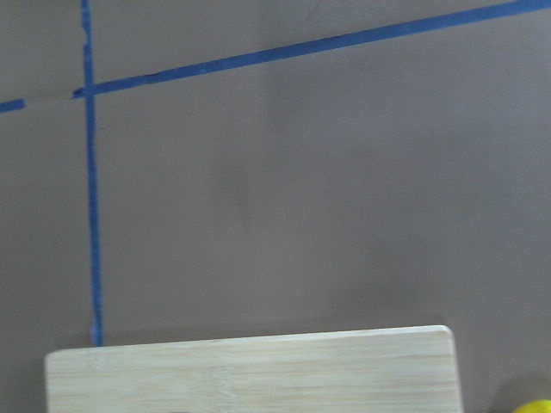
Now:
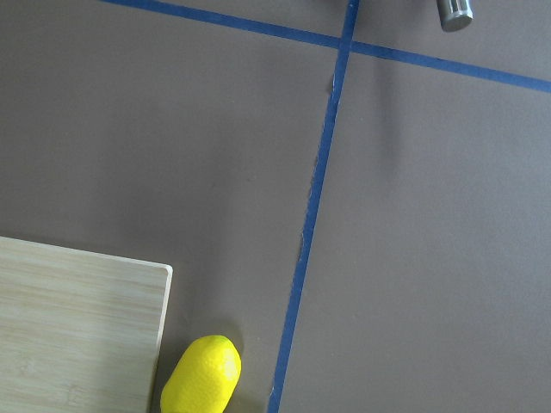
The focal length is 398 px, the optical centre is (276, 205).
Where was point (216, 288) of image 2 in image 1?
[511, 339]
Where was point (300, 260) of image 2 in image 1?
out of view
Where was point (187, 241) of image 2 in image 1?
[454, 290]
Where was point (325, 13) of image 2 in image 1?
out of view
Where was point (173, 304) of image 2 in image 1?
[462, 371]
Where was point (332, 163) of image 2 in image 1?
out of view
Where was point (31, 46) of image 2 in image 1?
[217, 129]
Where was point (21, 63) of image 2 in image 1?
[211, 149]
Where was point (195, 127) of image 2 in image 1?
[419, 155]
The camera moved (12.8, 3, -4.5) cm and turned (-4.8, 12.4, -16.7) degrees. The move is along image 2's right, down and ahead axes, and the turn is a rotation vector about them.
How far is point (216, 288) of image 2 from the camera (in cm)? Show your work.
Same point in image 1: (511, 339)
Lens distortion: small
With the camera's turn undone = (511, 339) rotated by (4.8, -12.4, 16.7) degrees = (366, 337)
Disparity in x = 366 − 216 = 150 px
Pixels from centre = 366 − 276 = 90 px
Depth = (focal length × move right − pixels from centre × move ahead) / disparity = (398 × 12.8 − 90 × (-4.5)) / 150 = (5094.4 − (-405)) / 150 = 5499.4 / 150 = 36.7 cm
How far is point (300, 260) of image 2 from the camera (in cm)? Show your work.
Same point in image 1: out of view, so can't triangulate
Depth ≈ 36.9 cm
